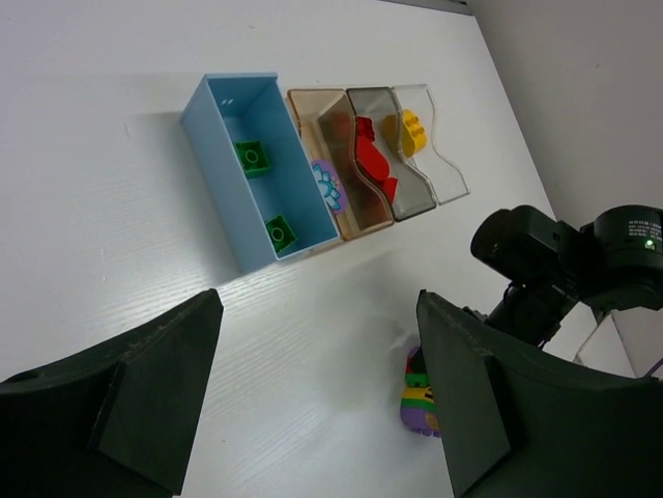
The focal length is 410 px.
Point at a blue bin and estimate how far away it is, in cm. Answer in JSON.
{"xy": [233, 108], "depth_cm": 40.7}
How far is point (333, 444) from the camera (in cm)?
40.6
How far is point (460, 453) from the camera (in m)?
0.101
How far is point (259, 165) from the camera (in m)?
0.417
